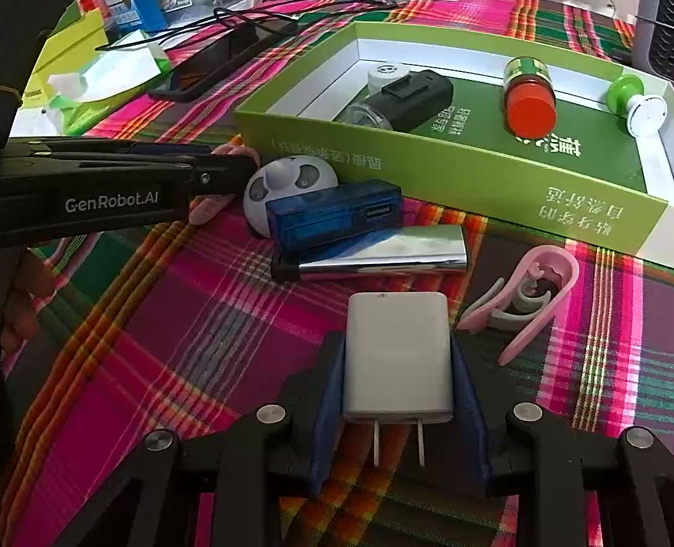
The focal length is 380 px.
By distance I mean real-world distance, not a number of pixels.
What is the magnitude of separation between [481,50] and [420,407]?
23.7cm

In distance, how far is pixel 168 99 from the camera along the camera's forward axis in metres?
0.286

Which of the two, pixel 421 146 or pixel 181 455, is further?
pixel 421 146

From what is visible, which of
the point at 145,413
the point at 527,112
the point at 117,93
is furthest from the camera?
the point at 117,93

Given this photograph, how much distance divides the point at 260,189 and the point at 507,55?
0.626ft

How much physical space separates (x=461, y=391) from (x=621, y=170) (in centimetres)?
16.4

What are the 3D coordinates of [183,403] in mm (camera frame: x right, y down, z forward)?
(-59, 49, 129)

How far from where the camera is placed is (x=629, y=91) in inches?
6.58

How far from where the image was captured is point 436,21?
12.47 inches

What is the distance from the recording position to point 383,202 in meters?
0.146

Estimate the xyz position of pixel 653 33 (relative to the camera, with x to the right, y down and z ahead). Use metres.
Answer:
(0.247, -0.192, 0.176)

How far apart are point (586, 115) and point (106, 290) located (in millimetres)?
298

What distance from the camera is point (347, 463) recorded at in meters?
0.110

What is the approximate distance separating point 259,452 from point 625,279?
0.491 feet

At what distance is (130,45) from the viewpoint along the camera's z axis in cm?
28.9

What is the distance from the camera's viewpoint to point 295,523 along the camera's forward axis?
0.325 feet

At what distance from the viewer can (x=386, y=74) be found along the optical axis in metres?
0.207

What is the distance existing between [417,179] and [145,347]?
5.45 inches

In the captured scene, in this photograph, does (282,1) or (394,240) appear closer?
(394,240)

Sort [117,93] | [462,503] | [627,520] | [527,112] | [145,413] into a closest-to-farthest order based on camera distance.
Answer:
[627,520] < [462,503] < [145,413] < [527,112] < [117,93]

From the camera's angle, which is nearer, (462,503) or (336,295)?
(462,503)

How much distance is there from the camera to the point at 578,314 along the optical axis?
123 mm

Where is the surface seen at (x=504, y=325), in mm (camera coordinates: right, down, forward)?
(56, 18, 119)
